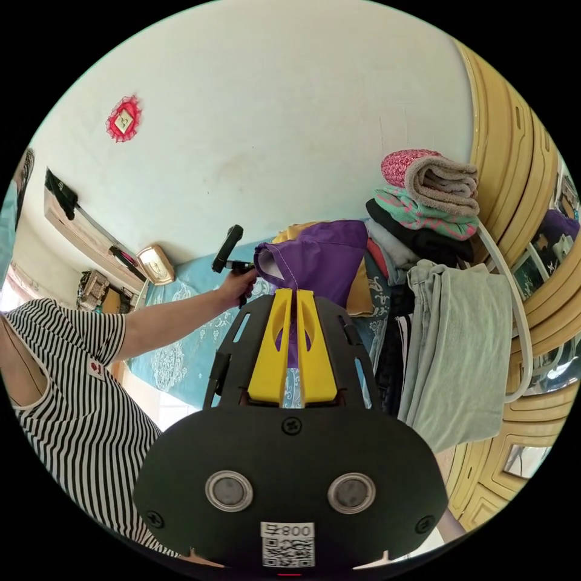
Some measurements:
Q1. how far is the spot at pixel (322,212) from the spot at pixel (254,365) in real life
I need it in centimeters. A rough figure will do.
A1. Roughly 82 centimeters.

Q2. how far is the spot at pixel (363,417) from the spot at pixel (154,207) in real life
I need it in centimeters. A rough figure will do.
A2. Roughly 116 centimeters.

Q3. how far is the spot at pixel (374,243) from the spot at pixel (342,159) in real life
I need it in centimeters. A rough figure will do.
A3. Roughly 35 centimeters.

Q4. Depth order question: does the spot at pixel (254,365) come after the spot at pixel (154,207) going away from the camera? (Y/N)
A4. N.

